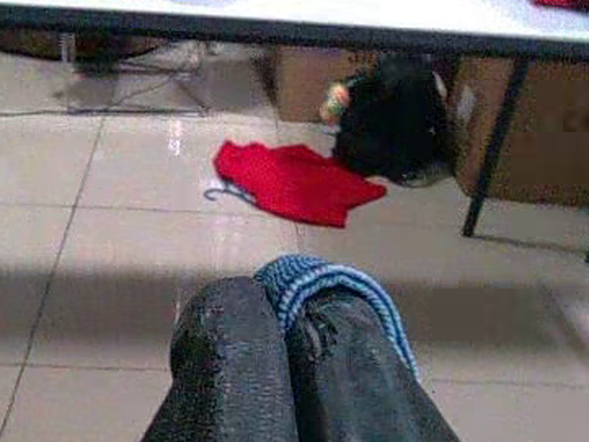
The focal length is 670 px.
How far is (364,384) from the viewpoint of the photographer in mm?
69

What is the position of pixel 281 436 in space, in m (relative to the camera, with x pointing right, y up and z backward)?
(-0.001, -0.020, -0.061)

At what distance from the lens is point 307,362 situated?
0.246 ft

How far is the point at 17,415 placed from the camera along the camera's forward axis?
3.351ft

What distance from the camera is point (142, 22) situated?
1.997 ft

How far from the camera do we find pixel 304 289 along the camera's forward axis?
0.288 feet

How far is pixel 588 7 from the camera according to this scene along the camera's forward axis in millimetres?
784

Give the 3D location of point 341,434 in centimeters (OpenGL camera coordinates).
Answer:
(0.4, -2.0, -6.3)

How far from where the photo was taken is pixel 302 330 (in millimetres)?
80

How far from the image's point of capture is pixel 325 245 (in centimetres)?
152.7

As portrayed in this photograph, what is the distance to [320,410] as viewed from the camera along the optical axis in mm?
67
